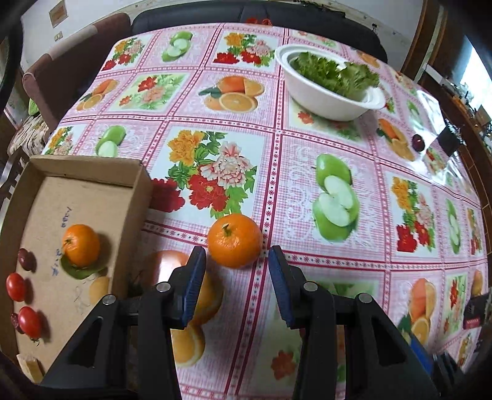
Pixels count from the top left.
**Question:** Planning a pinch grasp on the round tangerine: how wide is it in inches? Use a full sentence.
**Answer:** A grasp on the round tangerine requires a jaw opening of about 1.4 in.

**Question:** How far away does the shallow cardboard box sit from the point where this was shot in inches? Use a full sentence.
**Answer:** The estimated depth of the shallow cardboard box from the camera is 4.9 in.

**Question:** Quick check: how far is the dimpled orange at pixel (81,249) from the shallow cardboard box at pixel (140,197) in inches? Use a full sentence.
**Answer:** As the crow flies, the dimpled orange to the shallow cardboard box is 2.5 in.

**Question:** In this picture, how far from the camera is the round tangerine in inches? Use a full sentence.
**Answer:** Along the camera's viewing axis, the round tangerine is 4.3 in out.

